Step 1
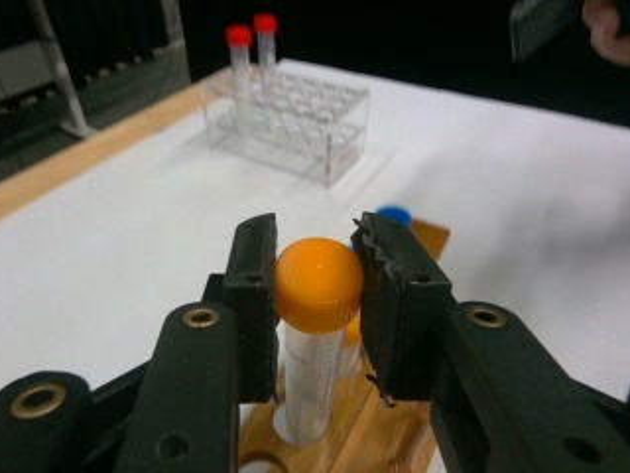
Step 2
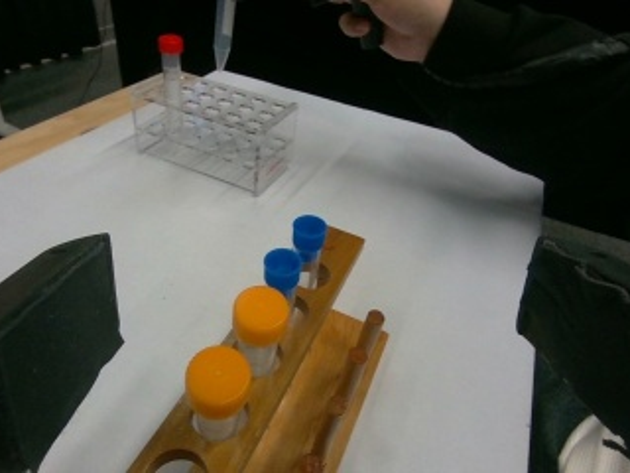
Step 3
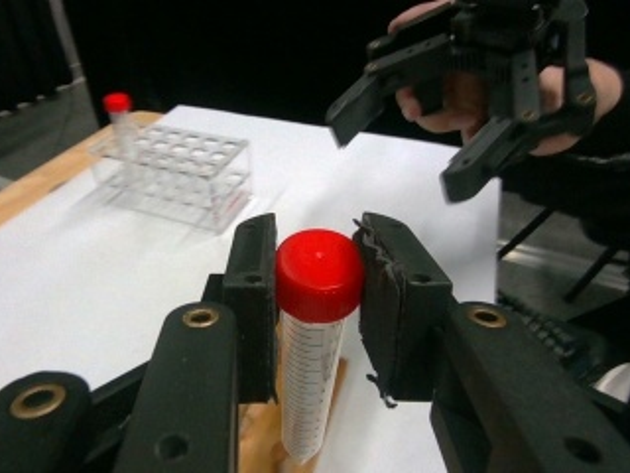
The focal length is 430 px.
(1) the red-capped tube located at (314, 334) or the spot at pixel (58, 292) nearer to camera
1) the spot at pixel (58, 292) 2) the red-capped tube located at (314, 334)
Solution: 2
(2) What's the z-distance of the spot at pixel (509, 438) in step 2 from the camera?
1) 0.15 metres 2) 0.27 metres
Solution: 2
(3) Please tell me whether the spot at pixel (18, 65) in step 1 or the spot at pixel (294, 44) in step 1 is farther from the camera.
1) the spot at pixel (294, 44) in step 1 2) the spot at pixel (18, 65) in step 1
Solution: 2
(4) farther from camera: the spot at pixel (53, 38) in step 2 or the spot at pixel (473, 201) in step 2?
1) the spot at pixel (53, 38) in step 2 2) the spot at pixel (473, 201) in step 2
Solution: 1
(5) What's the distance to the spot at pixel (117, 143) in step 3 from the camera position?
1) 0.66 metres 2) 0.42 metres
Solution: 2
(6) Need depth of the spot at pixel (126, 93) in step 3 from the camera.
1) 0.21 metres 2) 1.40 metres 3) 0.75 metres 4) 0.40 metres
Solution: 2
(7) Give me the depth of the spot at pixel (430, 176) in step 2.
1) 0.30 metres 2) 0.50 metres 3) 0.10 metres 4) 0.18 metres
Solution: 2
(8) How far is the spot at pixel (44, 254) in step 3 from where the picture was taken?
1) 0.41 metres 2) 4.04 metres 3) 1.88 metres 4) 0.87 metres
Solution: 1
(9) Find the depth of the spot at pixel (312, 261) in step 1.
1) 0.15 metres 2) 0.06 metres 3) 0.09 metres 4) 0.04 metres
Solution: 3
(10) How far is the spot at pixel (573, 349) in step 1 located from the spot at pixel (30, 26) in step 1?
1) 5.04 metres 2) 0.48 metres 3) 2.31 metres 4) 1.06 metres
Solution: 3
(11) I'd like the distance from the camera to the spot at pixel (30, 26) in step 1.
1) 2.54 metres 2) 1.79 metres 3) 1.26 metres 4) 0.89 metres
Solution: 2
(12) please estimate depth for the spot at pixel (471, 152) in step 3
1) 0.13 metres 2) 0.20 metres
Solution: 2
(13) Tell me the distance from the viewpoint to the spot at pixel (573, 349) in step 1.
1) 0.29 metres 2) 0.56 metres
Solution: 1
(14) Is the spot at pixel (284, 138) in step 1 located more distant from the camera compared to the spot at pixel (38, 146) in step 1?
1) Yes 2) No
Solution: 2
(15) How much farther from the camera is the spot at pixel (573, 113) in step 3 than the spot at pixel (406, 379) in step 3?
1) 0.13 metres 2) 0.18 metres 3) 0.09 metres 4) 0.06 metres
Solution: 1
